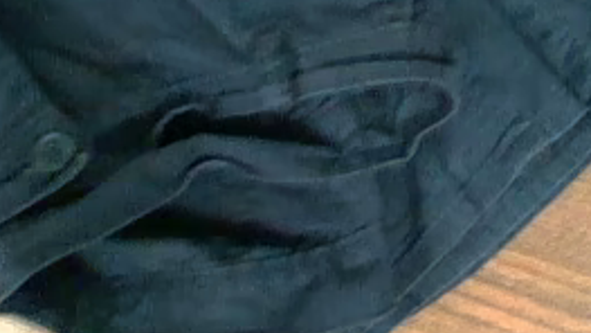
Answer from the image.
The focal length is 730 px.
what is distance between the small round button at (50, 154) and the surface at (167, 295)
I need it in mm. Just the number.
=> 85
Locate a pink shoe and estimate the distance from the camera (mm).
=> Pink shoe not found
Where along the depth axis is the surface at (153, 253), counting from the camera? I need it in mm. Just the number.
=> 342
